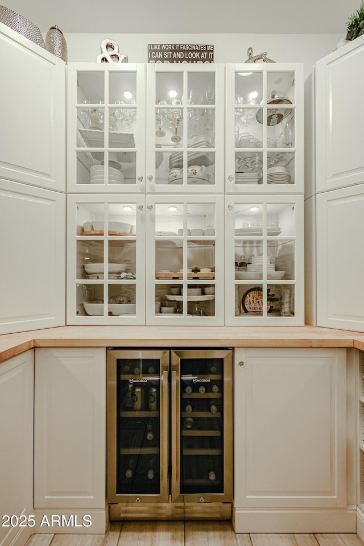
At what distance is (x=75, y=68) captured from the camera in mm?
1765

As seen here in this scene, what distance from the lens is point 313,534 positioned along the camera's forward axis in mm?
1417

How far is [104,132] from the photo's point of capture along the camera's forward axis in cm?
180

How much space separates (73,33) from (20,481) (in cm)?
262

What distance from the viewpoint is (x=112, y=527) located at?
4.73ft

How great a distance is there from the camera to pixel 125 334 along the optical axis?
59.1 inches

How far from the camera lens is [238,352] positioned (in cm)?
143

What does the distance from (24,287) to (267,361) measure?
1298 millimetres

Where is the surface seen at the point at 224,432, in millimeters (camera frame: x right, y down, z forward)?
(206, 766, 1442)

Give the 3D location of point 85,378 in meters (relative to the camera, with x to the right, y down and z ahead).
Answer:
(-0.46, 0.50, 1.42)

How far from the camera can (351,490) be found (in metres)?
1.43

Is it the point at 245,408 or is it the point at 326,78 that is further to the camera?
the point at 326,78

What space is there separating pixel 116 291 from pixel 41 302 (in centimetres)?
42

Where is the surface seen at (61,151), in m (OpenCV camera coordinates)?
(-0.70, -0.71, 1.75)

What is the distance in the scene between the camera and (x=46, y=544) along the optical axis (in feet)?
4.41

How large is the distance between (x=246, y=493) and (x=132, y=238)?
1.44m

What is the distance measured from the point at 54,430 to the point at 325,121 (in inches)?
84.8

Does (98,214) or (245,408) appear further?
(98,214)

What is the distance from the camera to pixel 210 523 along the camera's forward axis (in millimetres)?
1463

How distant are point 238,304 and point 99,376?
89cm

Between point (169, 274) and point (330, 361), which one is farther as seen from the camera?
point (169, 274)
